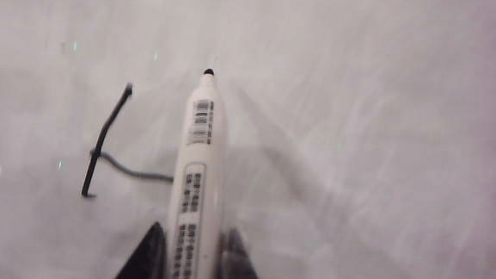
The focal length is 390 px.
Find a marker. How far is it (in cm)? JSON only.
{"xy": [195, 215], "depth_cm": 9.9}
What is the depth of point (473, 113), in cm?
17.5
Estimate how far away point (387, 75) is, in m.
0.178
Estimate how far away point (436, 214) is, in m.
0.188
